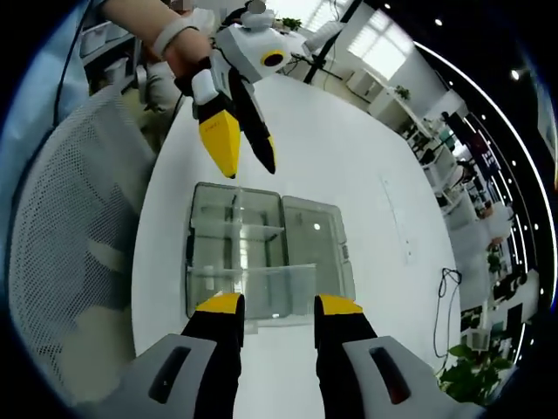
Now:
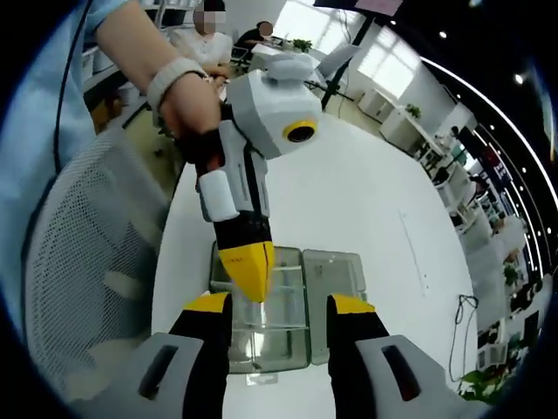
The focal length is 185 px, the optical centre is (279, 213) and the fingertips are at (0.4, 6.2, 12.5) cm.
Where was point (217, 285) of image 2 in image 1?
[197, 224]
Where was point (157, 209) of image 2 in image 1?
[143, 165]
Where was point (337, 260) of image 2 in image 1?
[318, 211]
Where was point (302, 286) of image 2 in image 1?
[280, 229]
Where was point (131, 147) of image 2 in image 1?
[124, 103]
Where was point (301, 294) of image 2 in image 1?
[280, 237]
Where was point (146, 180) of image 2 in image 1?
[136, 136]
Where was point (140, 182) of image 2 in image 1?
[130, 139]
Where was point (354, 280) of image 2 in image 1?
[334, 233]
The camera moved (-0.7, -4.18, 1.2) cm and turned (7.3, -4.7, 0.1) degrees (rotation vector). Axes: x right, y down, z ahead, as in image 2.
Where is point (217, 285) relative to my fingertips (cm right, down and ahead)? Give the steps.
Match in image 1: (197, 224)
Lens distortion: too large to triangulate
Estimated depth ≈ 18.4 cm
Right of the camera ≈ -6.8 cm
Down from the camera ≈ 8.0 cm
From the fingertips = (right, down, depth) - fingertips = (-6.8, 8.0, 18.4) - (0.4, 6.2, 12.5) = (-7.2, 1.8, 5.9) cm
Between the fingers? no
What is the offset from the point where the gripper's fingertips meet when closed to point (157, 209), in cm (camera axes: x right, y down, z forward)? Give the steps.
Match in image 1: (143, 165)
Lens distortion: too large to triangulate
Estimated depth ≈ 23.8 cm
Right of the camera ≈ -18.7 cm
Down from the camera ≈ -0.7 cm
From the fingertips = (right, down, depth) - fingertips = (-18.7, -0.7, 23.8) - (0.4, 6.2, 12.5) = (-19.1, -6.9, 11.3) cm
Between the fingers? no
